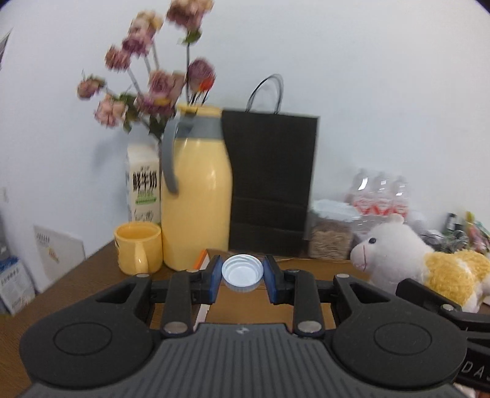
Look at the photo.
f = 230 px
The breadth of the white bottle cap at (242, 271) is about 0.023 m.
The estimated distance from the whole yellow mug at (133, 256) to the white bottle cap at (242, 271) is 0.313 m.
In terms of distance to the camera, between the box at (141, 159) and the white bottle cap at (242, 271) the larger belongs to the box.
